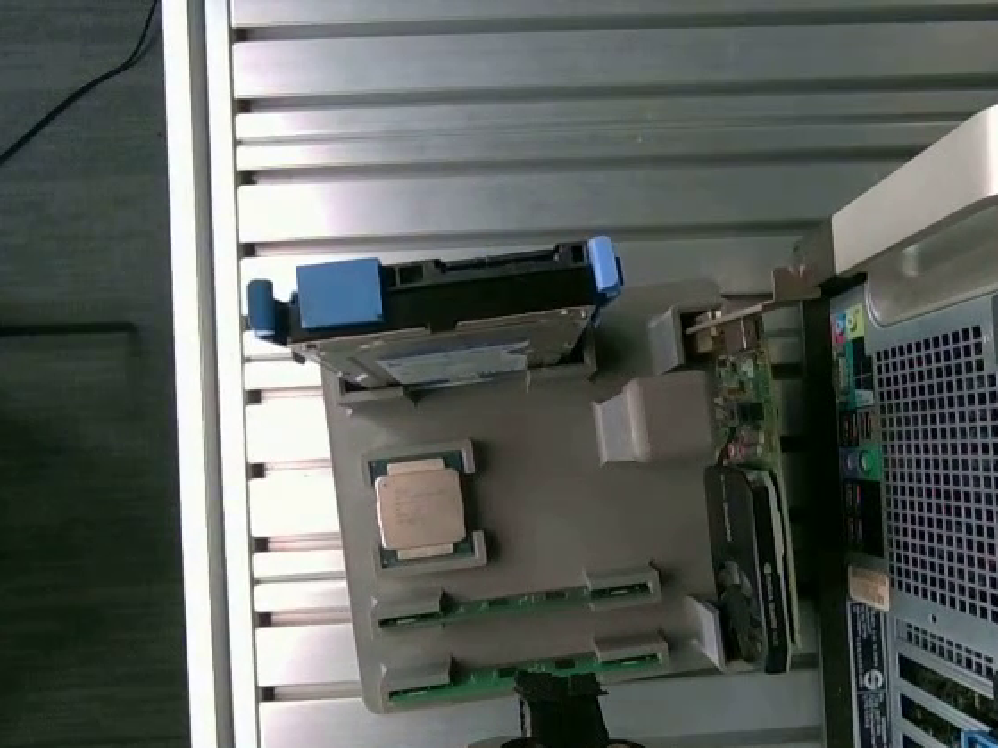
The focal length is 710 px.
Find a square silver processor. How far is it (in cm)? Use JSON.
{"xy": [420, 491], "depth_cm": 35.7}
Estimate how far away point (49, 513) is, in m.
1.208
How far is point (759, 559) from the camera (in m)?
0.302
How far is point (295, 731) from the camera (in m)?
0.374
